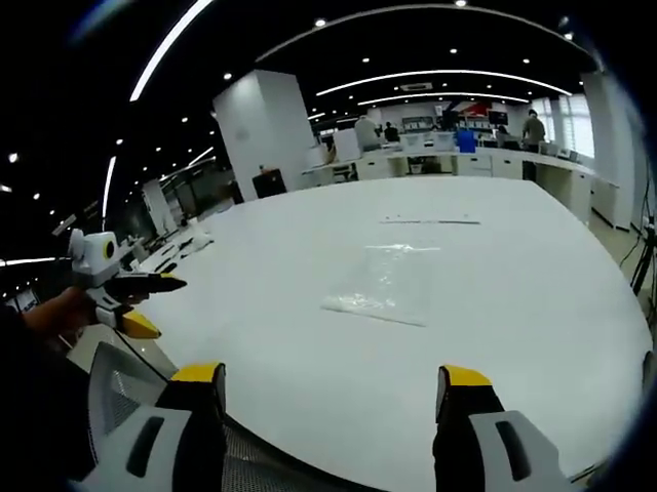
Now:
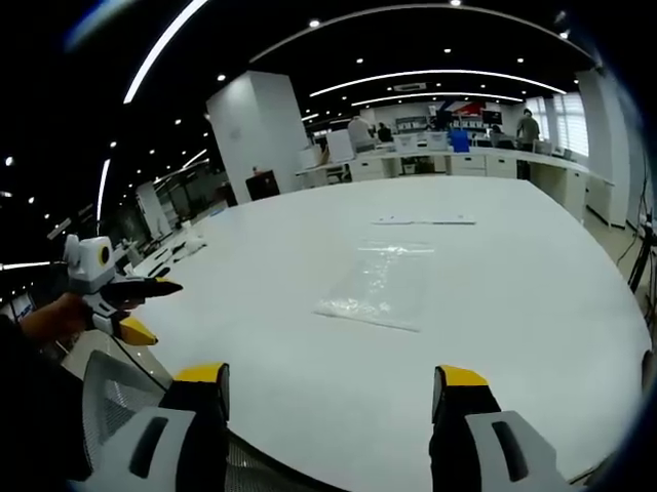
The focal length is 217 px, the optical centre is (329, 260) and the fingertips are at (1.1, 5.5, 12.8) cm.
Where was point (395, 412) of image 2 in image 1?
[400, 407]
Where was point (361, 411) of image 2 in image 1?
[366, 405]
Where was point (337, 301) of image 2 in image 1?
[344, 296]
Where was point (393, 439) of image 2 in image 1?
[398, 433]
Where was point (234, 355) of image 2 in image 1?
[239, 348]
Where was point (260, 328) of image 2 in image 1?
[265, 322]
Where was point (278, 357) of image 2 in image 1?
[283, 351]
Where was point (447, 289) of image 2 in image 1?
[451, 286]
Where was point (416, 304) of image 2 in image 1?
[421, 300]
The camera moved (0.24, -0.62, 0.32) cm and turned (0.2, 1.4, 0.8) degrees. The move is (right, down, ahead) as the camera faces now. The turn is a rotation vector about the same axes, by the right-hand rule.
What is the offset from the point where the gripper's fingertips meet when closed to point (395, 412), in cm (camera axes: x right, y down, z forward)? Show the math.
In image 1: (400, 407)
Lens distortion: too large to triangulate
Estimated depth ≈ 18.0 cm
Right of the camera ≈ 7.0 cm
Down from the camera ≈ 16.1 cm
Offset = (right, down, depth) - fingertips = (7.0, 16.1, 18.0) - (1.1, 5.5, 12.8) = (5.9, 10.6, 5.2) cm
Would the fingertips close on that exact spot? no
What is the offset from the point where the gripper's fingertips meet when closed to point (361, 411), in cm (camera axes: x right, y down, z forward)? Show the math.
In image 1: (366, 405)
Lens distortion: too large to triangulate
Estimated depth ≈ 19.2 cm
Right of the camera ≈ 3.5 cm
Down from the camera ≈ 16.4 cm
Offset = (right, down, depth) - fingertips = (3.5, 16.4, 19.2) - (1.1, 5.5, 12.8) = (2.4, 10.9, 6.4) cm
Would the fingertips close on that exact spot? no
